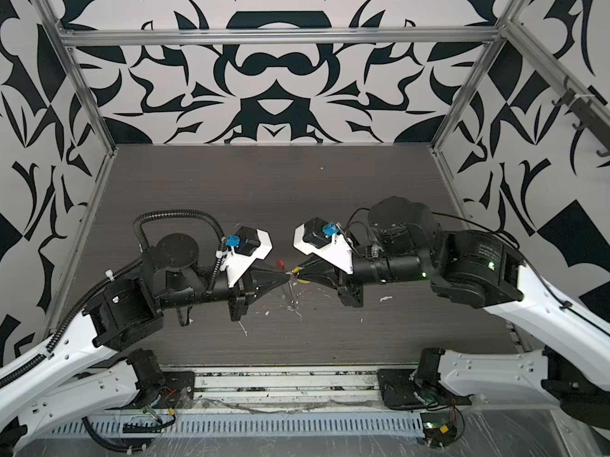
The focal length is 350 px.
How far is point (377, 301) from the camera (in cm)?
87.7
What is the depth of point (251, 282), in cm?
51.5
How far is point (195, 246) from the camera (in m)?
0.47
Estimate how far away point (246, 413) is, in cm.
72.4
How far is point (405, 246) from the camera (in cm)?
41.9
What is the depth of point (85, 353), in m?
0.43
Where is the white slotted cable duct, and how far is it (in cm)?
(410, 422), 71.4 cm
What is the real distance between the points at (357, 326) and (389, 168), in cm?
58.0
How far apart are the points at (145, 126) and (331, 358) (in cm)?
92.4
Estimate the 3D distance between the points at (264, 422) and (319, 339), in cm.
21.0
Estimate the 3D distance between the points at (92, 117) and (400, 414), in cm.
118.2
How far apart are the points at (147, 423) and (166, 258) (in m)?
0.52
